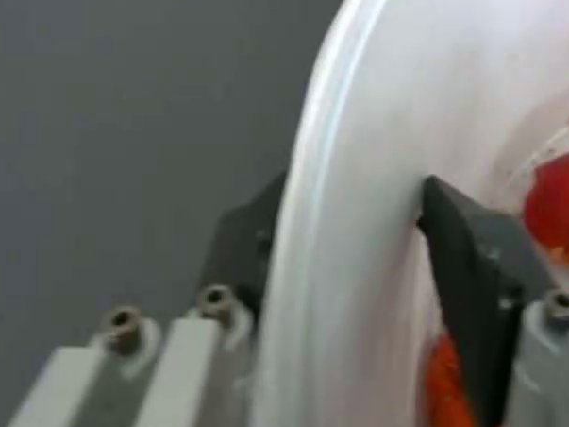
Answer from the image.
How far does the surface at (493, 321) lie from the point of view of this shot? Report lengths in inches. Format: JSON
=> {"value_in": 3.3}
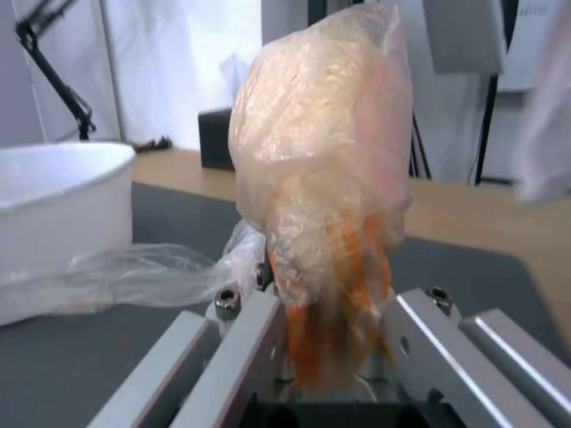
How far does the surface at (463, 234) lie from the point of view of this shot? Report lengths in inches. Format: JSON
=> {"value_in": 16.3}
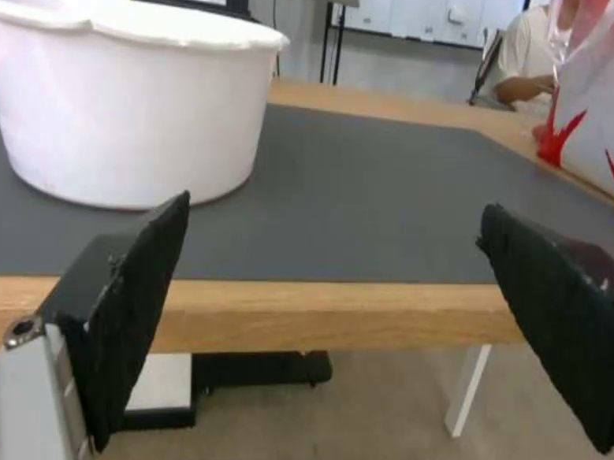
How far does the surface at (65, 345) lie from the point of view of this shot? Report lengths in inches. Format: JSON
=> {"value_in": 3.0}
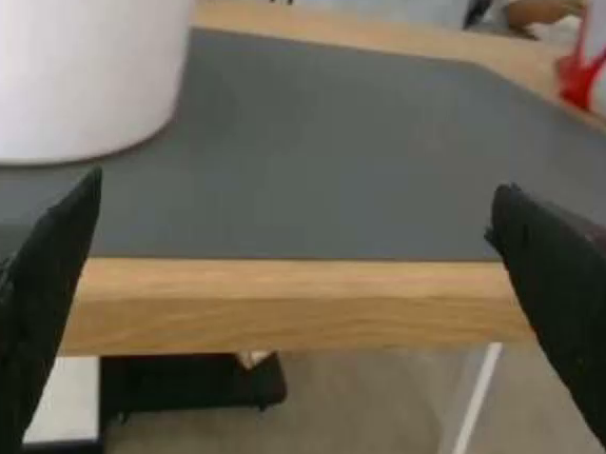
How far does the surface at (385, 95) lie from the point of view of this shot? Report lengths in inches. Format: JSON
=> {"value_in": 19.4}
